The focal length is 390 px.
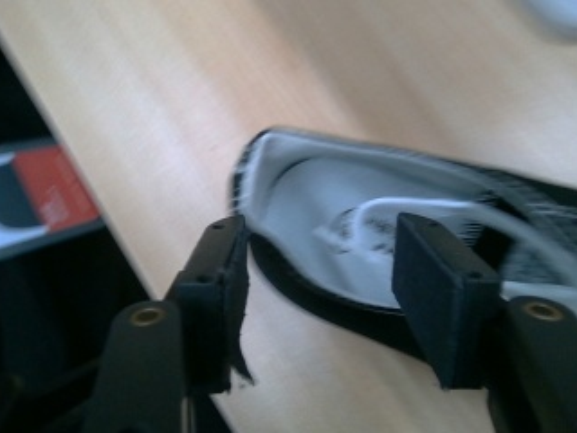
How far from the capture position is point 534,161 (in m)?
0.168

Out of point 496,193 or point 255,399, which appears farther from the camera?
point 255,399

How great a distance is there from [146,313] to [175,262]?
127 mm

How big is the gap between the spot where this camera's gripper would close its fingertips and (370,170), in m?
0.045

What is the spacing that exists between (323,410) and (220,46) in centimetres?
18.1

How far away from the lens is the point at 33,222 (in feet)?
0.713

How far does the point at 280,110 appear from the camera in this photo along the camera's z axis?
0.623ft

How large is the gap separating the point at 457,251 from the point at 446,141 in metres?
0.110

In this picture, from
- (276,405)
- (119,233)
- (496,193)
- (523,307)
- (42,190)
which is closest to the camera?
(523,307)

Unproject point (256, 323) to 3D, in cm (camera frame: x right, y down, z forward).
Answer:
(-1.5, 5.0, 18.2)

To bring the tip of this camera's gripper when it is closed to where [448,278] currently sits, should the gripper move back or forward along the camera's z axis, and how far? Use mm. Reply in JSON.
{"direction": "back", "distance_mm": 40}

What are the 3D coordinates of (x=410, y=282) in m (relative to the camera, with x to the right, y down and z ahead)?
(0.028, 0.015, 0.091)

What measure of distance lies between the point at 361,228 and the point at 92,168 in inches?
5.71

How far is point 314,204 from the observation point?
157 mm

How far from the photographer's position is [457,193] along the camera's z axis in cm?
13.2

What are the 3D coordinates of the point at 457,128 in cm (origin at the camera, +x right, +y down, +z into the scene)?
(7.6, -3.9, 17.5)

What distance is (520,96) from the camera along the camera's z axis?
0.171 metres

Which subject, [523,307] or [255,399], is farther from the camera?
[255,399]

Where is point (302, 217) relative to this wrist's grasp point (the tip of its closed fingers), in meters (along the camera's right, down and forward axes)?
(-0.004, -0.006, 0.046)

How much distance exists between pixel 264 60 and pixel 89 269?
0.508 ft

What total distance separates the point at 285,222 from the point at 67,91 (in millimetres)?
148

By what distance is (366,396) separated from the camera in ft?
0.560

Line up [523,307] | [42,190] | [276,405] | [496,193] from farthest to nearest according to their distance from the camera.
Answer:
1. [42,190]
2. [276,405]
3. [496,193]
4. [523,307]

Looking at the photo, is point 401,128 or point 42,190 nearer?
point 401,128

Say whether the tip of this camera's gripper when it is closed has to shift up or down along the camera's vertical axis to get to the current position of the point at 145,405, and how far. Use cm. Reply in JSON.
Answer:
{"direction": "down", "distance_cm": 1.8}

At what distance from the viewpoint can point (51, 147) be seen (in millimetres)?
221

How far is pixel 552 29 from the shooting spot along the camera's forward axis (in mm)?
169
